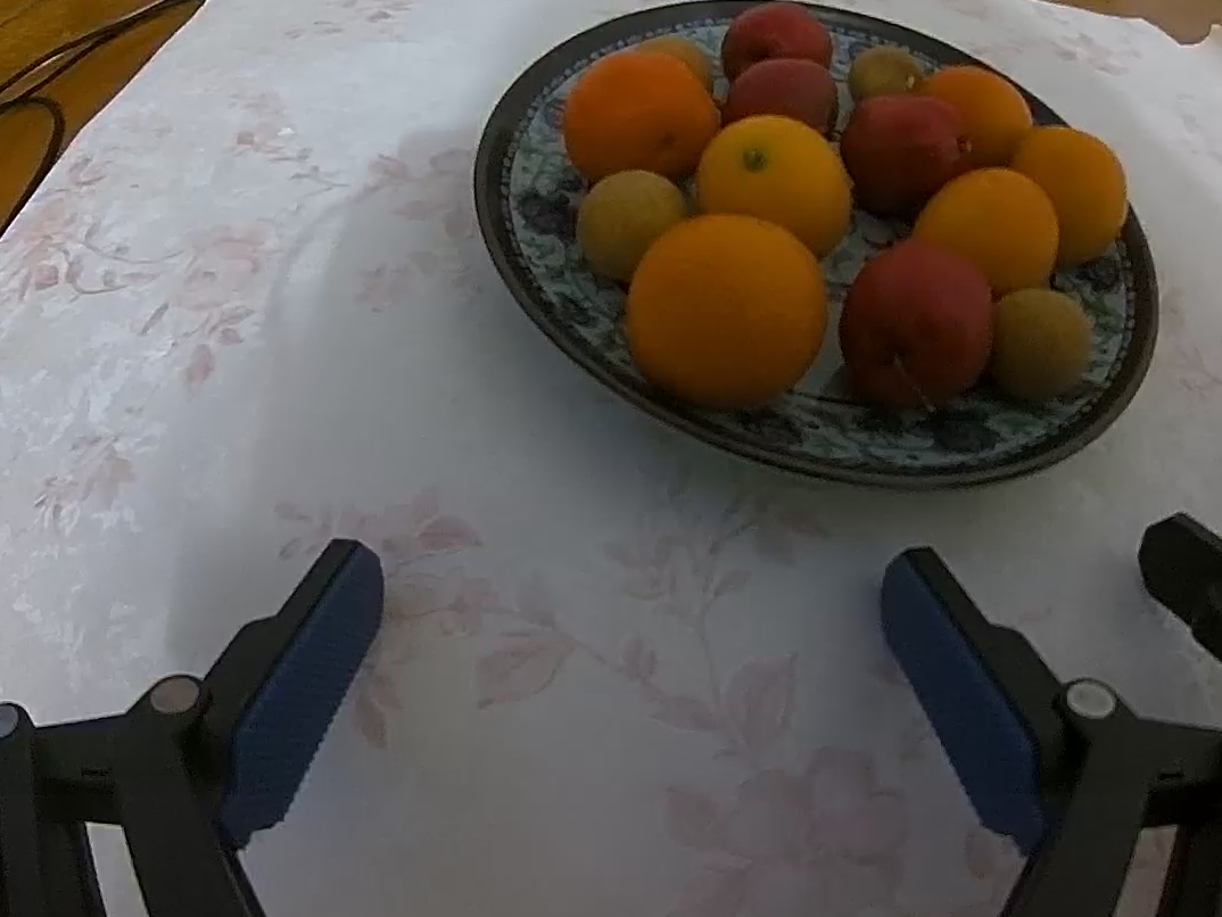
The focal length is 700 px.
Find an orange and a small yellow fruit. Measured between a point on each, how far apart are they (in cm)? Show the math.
Orange: pixel (724, 305), depth ≈ 11.2 cm
Small yellow fruit: pixel (629, 207), depth ≈ 13.7 cm
Gap across the image ≈ 2.6 cm
Depth gap = 13.7 - 11.2 = 2.5 cm
Distance = √(gap across the image² + depth gap²) = √(2.6² + 2.5²) = 3.6 cm
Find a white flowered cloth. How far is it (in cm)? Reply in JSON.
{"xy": [629, 793], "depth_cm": 9.6}
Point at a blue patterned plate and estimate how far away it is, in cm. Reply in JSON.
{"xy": [528, 191], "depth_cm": 16.0}
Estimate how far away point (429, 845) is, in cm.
8.9
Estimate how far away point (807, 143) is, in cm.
13.0
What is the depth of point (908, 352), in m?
0.116
